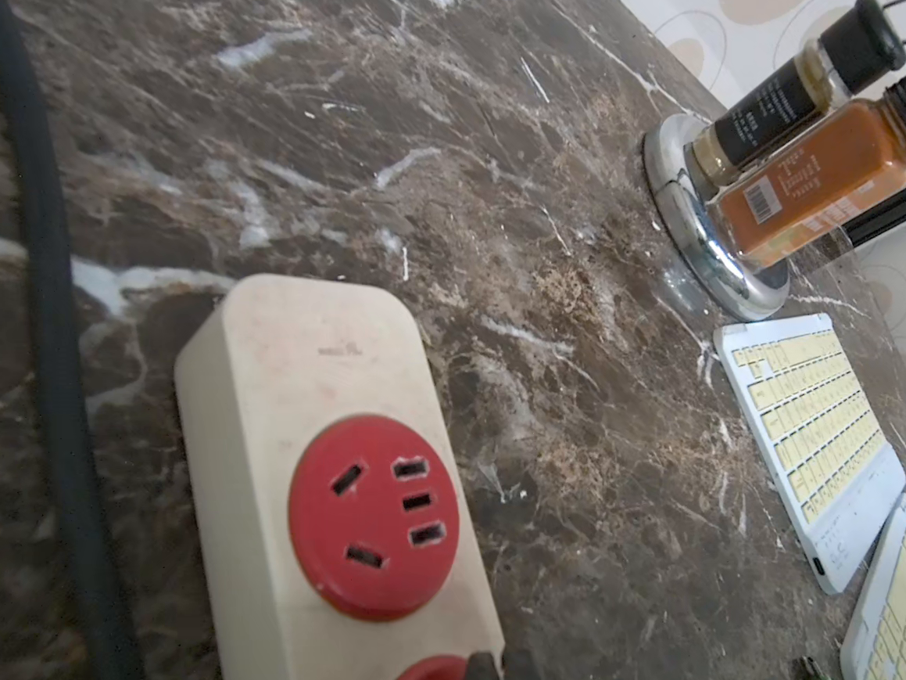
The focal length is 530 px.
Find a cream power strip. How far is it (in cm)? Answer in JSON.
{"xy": [354, 612], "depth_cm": 9.0}
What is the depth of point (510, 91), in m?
0.26
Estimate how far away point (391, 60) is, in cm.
20.7
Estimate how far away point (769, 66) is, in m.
0.56
